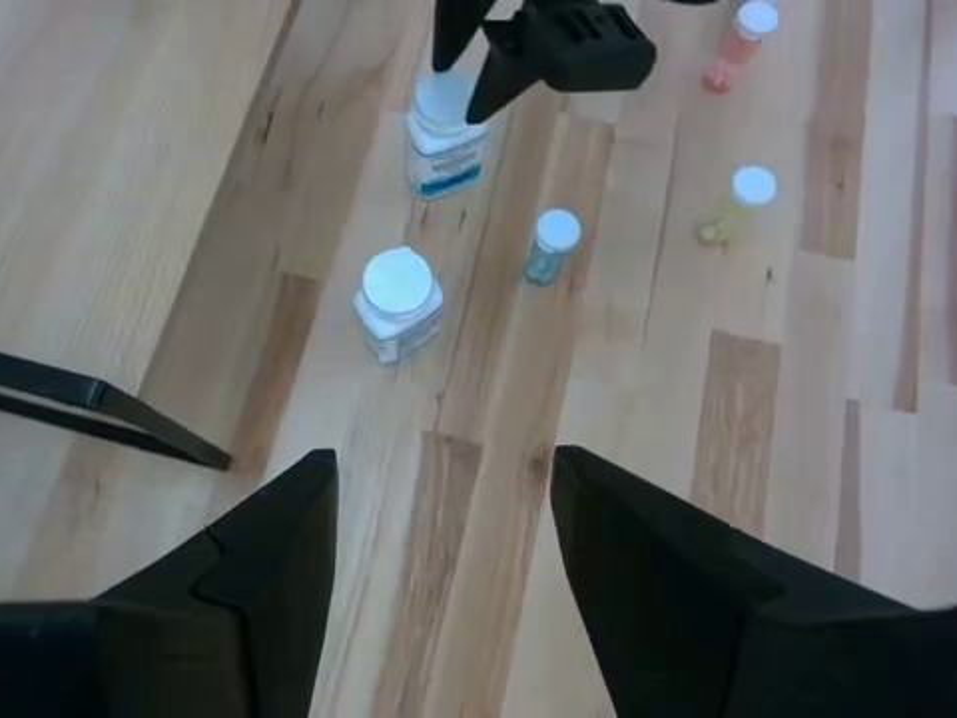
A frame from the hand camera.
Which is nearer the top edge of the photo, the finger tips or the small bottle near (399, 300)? the small bottle near (399, 300)
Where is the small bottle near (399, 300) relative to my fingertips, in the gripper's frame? left: 0.3cm, then down: 3.3cm, then forward: 25.4cm
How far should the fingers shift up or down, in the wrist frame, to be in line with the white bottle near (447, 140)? up: 5.0cm
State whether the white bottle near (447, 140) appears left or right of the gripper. right
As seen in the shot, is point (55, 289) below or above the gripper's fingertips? above
